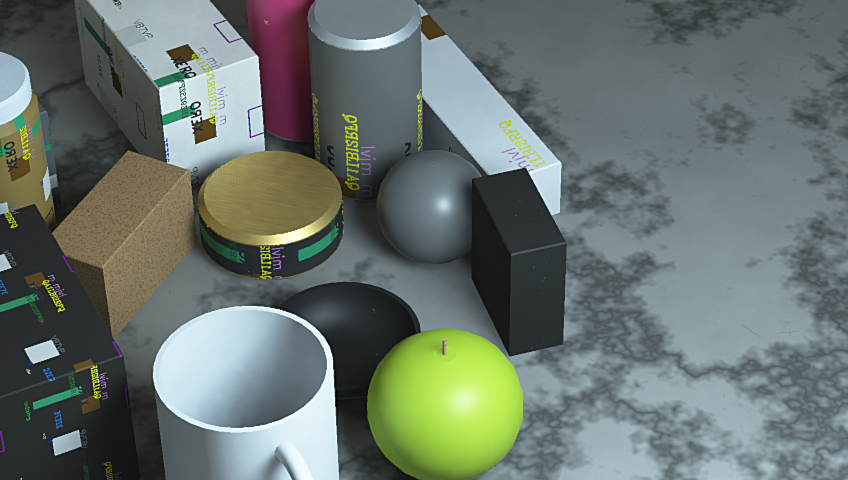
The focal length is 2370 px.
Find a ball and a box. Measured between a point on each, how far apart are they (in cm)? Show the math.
Ball: pixel (428, 206), depth ≈ 134.8 cm
Box: pixel (518, 261), depth ≈ 128.7 cm
Difference across the image ≈ 5.8 cm
Depth difference = 134.8 − 128.7 = 6.1 cm
Straight-line distance = √(difference across the image² + depth difference²) = √(5.8² + 6.1²) = 8.4 cm
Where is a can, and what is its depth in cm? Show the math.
Position in the image: (365, 89)
Opposite edges: (312, 101), (421, 99)
Size in pixels = √((421 − 312)² + (101 − 99)²) = 109 px
Physical size ≈ 6.5 cm
Distance = focal length × physical size / size in pixels = 2370 × 6.5 / 109 = 141.3 cm
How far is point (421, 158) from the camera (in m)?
1.36
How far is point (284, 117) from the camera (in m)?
1.46
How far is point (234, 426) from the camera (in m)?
1.28
